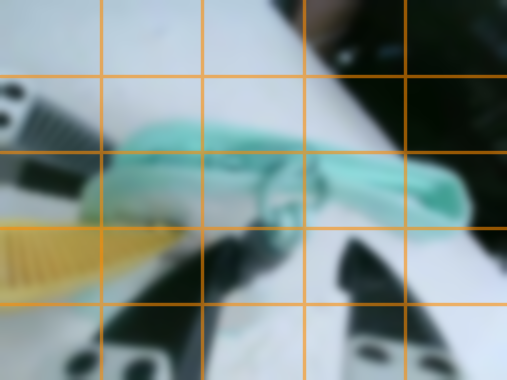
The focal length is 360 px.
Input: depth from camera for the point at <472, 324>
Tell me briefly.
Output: Maybe 41.4 cm.
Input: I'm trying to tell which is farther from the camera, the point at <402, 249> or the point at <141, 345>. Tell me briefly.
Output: The point at <402, 249> is the farther one.
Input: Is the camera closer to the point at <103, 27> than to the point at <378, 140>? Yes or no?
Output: yes
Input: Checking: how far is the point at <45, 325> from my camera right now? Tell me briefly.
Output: I'd say 24.5 cm.
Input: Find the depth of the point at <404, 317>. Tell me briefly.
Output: That's 9.9 cm.
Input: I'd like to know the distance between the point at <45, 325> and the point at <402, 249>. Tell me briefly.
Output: 36.3 cm or so.
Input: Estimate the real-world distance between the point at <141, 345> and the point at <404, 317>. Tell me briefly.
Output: 6.9 cm
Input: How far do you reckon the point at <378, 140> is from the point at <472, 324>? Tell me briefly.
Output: Around 25.7 cm.
